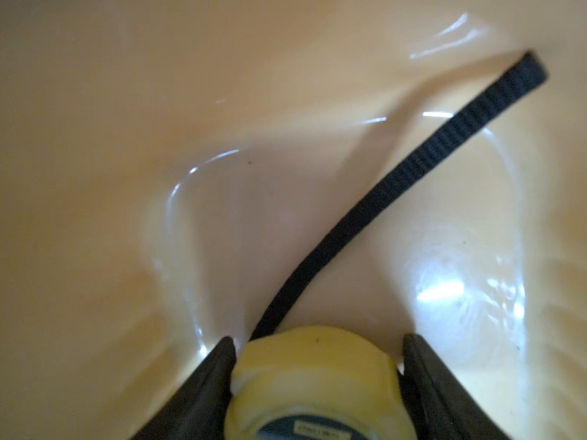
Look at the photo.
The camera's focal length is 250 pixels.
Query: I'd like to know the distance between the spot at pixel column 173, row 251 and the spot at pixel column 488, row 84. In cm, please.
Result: Around 11.6 centimeters.
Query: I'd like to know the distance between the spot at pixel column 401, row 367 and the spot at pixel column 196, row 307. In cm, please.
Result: Around 8.4 centimeters.
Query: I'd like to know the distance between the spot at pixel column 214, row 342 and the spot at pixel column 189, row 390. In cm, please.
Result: Around 3.2 centimeters.
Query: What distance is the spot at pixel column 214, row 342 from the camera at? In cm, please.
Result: The depth is 10.7 centimeters.
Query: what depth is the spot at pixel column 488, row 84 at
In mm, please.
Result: Close to 63 millimeters.
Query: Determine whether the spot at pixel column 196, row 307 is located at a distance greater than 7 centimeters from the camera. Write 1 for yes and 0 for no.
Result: 1
